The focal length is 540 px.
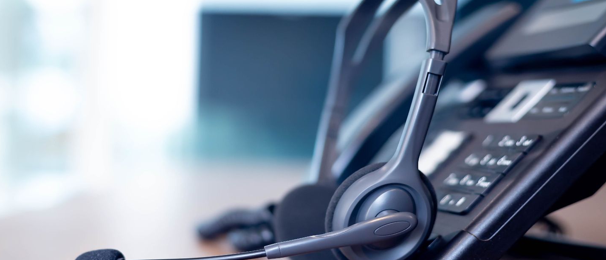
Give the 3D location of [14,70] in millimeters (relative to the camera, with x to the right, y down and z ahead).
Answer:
(-927, -191, 1686)

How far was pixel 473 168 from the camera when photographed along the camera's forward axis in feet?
1.37

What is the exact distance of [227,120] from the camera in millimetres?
6285

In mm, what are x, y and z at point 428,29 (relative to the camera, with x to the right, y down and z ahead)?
(82, -66, 356)

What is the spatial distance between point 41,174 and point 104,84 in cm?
41

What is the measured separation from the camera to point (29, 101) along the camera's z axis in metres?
1.78

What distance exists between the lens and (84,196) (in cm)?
110

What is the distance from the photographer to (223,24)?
258 inches

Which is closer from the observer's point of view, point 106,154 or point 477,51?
point 477,51

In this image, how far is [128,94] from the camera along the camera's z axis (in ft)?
12.0

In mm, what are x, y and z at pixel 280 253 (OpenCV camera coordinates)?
(-15, 79, 344)

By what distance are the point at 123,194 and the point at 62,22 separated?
40.0 inches

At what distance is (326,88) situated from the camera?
20.8 feet

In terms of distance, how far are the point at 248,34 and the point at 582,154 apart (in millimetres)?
6293

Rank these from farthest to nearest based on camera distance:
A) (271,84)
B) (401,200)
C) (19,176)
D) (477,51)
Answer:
1. (271,84)
2. (19,176)
3. (477,51)
4. (401,200)

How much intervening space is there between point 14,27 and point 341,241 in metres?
1.72

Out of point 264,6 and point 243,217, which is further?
point 264,6

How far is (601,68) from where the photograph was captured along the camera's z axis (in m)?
0.42

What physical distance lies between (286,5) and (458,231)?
6220 mm

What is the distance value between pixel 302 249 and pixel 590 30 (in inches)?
11.6

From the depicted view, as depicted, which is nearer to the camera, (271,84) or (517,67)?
(517,67)

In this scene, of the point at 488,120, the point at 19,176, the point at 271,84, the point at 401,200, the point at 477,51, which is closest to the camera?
the point at 401,200

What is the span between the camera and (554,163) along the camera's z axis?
36 centimetres
